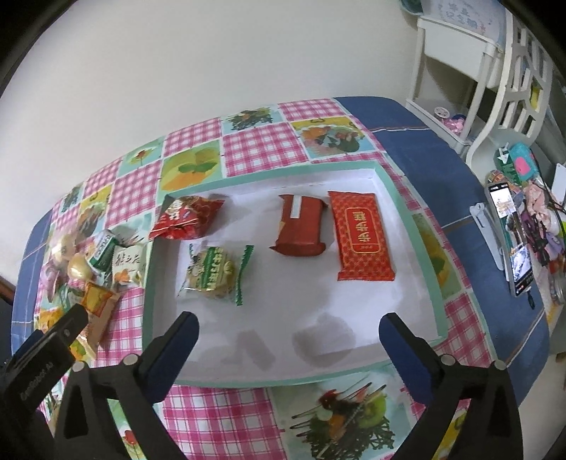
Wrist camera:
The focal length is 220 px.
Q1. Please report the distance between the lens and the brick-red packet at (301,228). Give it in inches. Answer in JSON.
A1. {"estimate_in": 8.5}

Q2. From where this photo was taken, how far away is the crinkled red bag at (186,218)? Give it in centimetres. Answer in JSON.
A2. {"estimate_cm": 21.5}

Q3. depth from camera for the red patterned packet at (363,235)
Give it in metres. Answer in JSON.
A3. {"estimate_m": 0.223}

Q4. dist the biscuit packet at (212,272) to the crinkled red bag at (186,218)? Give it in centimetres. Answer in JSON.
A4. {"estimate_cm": 6.8}

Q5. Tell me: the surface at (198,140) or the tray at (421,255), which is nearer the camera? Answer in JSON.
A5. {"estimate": "tray at (421,255)"}

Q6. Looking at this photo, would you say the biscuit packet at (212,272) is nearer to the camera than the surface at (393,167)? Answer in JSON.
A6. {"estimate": true}

